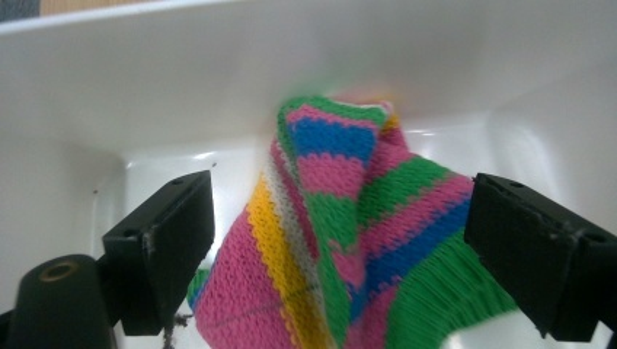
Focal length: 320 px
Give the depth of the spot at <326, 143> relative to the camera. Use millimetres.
116
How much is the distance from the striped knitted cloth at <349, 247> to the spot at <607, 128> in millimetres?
138
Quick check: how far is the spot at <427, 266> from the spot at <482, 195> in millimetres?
56
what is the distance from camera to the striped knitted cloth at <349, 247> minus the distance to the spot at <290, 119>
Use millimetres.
-25
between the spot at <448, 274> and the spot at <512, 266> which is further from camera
spot at <448, 274>
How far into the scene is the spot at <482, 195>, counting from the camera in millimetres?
85
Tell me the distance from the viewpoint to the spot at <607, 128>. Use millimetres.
144
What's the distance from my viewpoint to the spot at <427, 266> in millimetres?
131
